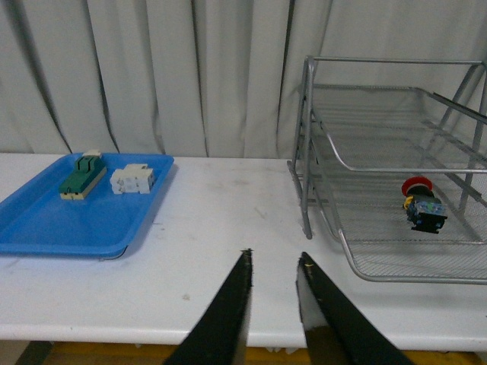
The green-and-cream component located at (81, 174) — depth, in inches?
~24.3 inches.
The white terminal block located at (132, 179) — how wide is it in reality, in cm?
~8.2 centimetres.
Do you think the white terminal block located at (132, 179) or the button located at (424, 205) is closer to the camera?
The button.
